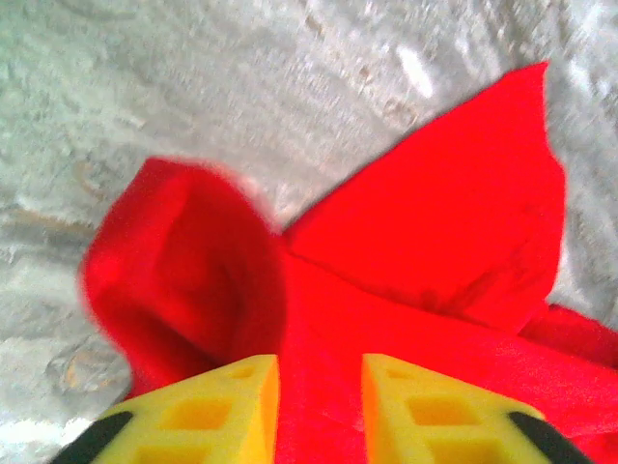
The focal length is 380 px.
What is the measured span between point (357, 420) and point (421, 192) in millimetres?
129

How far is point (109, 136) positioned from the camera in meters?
0.145

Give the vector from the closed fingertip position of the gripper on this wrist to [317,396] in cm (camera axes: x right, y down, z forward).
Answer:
(0.0, 4.7, 9.6)

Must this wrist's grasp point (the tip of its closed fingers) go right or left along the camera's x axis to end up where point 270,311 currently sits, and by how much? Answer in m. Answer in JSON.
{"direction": "left", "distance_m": 0.019}

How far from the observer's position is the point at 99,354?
154mm

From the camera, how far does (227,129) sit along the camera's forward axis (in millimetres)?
165

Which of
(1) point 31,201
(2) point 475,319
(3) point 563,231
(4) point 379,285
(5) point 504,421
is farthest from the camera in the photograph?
(3) point 563,231

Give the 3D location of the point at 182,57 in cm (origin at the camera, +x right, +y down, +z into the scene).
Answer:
(-5.3, -7.1, 15.3)

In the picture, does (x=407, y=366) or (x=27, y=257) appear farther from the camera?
(x=27, y=257)

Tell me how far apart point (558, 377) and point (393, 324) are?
0.128 metres

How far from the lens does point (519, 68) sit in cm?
24.3

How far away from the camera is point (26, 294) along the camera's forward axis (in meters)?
0.140

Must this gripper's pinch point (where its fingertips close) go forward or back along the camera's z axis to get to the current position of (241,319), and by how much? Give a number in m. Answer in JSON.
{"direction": "forward", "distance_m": 0.065}

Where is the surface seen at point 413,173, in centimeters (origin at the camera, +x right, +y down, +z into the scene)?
(5.6, -3.3, 21.3)

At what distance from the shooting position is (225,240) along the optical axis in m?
0.154

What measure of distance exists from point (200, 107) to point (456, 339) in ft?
0.601

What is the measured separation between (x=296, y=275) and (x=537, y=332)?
0.206 metres

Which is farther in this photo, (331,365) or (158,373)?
(331,365)

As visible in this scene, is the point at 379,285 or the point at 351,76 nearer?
the point at 351,76

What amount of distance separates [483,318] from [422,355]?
0.063m

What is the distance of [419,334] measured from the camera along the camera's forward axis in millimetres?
209

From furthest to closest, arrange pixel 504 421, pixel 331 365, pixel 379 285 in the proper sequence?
pixel 379 285, pixel 331 365, pixel 504 421

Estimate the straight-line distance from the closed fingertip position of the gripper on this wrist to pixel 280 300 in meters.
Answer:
0.065

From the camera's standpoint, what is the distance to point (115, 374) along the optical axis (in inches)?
6.21

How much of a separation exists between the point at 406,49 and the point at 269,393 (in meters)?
0.188

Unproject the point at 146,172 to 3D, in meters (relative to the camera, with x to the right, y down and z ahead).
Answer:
(-0.067, -0.024, 0.151)

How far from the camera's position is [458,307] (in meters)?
0.237
